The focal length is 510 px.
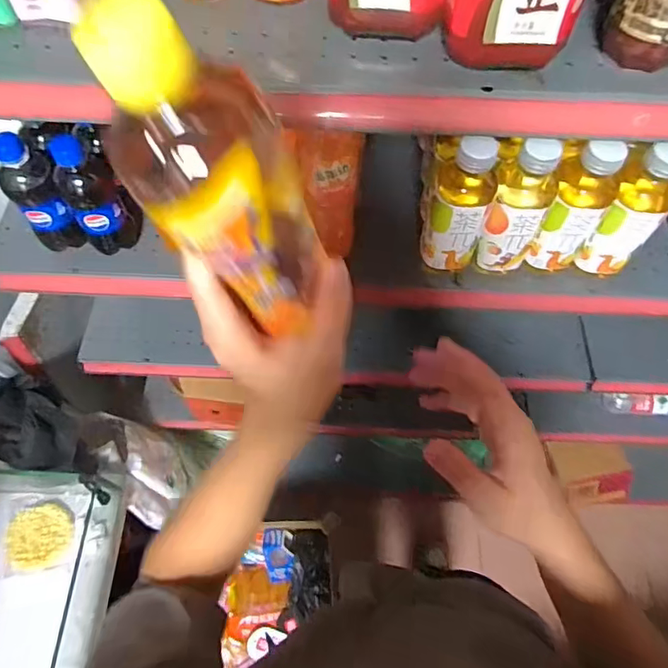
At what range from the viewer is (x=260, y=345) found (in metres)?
0.30

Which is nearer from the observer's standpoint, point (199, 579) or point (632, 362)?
point (199, 579)

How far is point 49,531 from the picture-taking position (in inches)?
37.15

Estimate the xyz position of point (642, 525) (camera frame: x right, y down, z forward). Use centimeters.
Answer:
(105.3, 65.3, 174.0)

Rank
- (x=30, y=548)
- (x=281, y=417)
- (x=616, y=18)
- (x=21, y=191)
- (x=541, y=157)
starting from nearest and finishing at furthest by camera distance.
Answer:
(x=281, y=417)
(x=616, y=18)
(x=541, y=157)
(x=21, y=191)
(x=30, y=548)

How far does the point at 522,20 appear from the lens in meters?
0.37

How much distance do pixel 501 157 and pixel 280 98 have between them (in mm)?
296

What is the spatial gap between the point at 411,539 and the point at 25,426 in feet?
3.85

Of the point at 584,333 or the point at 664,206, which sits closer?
the point at 664,206

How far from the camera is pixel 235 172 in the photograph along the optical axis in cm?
18.7

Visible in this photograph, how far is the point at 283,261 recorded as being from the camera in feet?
0.80

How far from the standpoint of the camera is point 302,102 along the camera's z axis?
411 mm

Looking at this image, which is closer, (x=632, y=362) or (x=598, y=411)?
(x=632, y=362)

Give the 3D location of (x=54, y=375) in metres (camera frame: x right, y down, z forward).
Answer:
(-0.568, 0.085, 1.036)

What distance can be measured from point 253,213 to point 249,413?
0.20 meters

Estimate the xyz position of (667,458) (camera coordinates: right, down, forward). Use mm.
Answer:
(1069, 399, 1636)

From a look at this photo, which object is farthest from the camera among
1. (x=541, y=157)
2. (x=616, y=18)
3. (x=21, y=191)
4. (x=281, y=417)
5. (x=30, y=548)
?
(x=30, y=548)

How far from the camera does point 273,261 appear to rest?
23.9cm

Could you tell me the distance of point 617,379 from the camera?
37.96 inches

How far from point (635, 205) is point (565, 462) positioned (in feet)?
3.10

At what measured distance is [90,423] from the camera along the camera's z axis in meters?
1.07

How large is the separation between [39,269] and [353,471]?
1232 mm

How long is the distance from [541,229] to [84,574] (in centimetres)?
94.1
